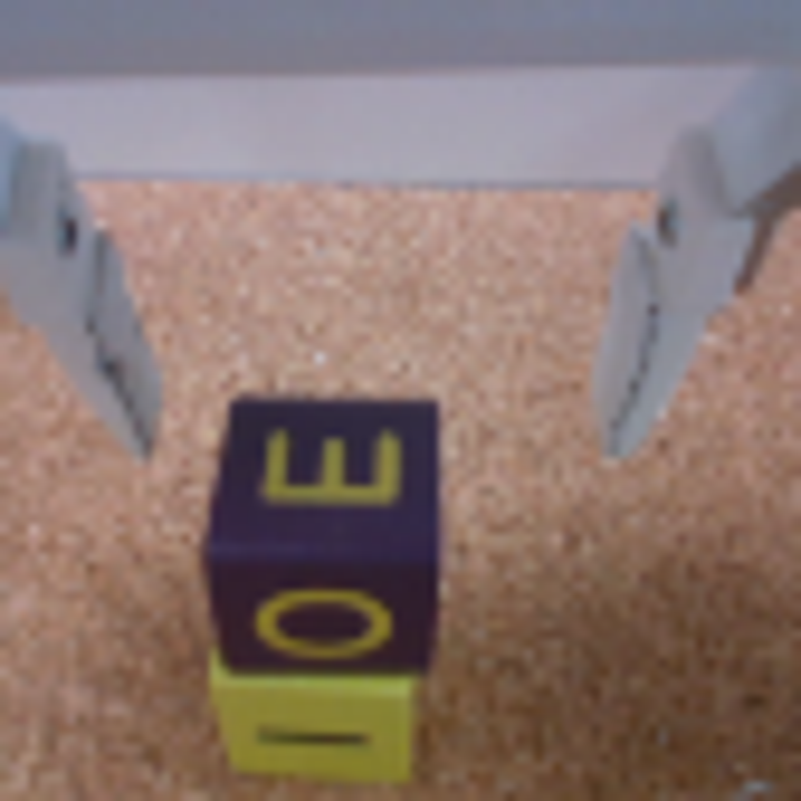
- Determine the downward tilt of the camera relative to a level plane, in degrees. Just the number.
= 45
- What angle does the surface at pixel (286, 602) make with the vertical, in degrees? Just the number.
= 2
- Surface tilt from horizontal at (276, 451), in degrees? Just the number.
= 2
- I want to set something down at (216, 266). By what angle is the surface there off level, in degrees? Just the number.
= 0
